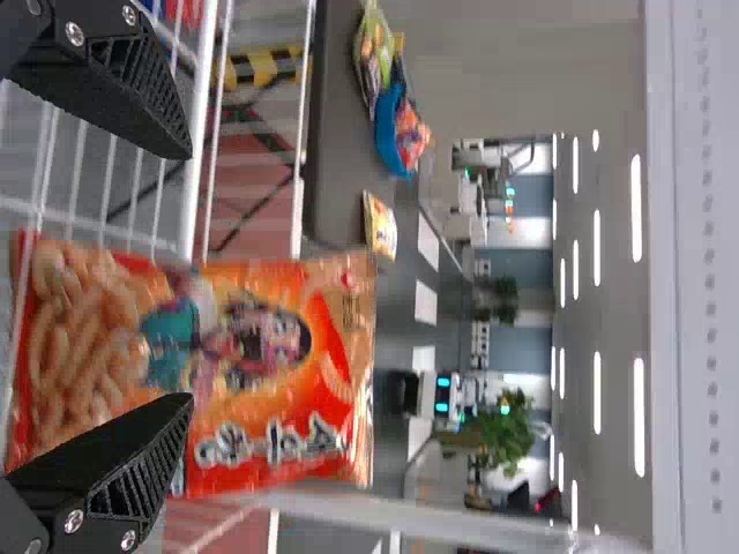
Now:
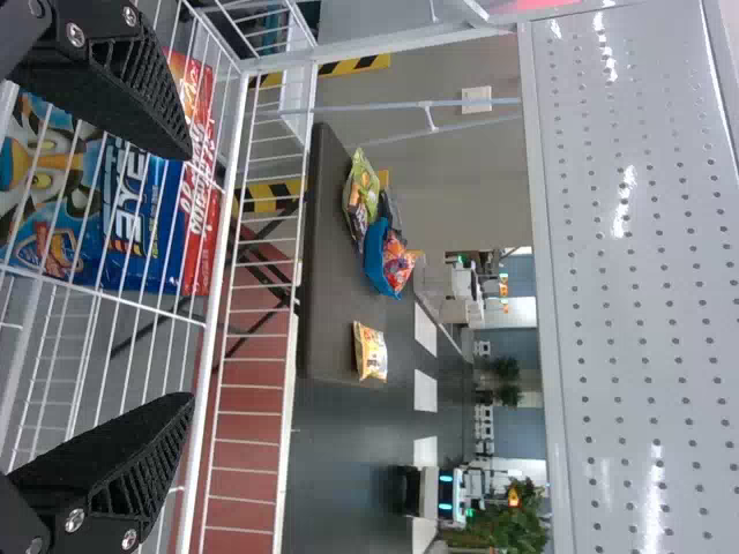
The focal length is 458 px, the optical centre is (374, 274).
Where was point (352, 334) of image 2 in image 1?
[362, 204]
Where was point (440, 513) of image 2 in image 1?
[436, 412]
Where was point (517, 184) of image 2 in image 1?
[547, 51]
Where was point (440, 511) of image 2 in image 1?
[436, 411]
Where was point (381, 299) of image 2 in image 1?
[391, 179]
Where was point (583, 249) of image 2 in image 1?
out of view
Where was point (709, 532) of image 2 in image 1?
out of view
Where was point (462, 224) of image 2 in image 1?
[480, 105]
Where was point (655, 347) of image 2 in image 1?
out of view
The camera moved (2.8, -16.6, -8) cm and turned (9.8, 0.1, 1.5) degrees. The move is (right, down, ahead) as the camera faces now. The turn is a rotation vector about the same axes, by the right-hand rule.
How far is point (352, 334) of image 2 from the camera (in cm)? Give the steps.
Same point in image 1: (362, 204)
Lens distortion: small
Without the rotation = (362, 204) rotated by (-9.8, -0.1, -1.5) degrees = (361, 283)
Shift in y = 283 - 334 = -51 px
Pixels from centre = 283 - 274 = 9 px
Depth = (focal length * move down - pixels from centre * move ahead) / shift = (458 * (-16.6) - 9 * (-8)) / (-51) = (-7602.8 - (-72)) / (-51) = -7530.8 / (-51) = 147.7 cm
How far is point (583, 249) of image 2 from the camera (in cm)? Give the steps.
Same point in image 1: out of view, so can't triangulate
Depth ~ 40.9 cm
